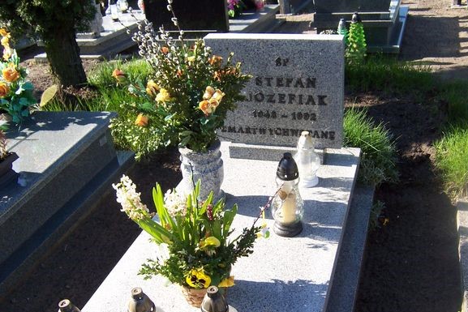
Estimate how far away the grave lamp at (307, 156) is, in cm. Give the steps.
Endpoints: (302, 131), (313, 187)
Physical size: about 24.7 cm
Apparent size = sqrt((313 - 302)^2 + (187 - 131)^2) = 57 px
Focal length: about 490 px
Distance = focal length * physical size / apparent size = 490 * 24.7 / 57 = 212.3 cm
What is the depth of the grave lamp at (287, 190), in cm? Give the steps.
Endpoints: (287, 152), (287, 237)
Physical size: about 32.0 cm
Apparent size = 237 - 152 = 85 px
Distance = focal length * physical size / apparent size = 490 * 32.0 / 85 = 184.5 cm
